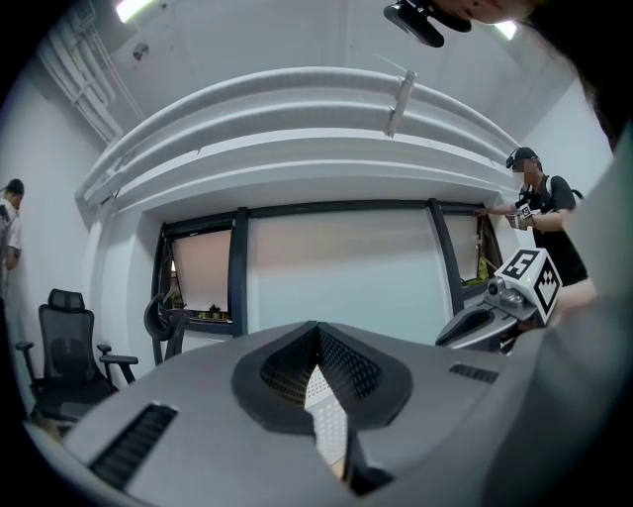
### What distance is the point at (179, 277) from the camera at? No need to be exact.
119 cm

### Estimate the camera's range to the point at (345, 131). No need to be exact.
80 cm

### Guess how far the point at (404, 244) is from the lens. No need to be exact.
113 cm

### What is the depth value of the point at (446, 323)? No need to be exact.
96 cm

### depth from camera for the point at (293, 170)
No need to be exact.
90 cm

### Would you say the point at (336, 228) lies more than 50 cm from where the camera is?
Yes

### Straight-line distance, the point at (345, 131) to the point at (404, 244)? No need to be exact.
95 cm

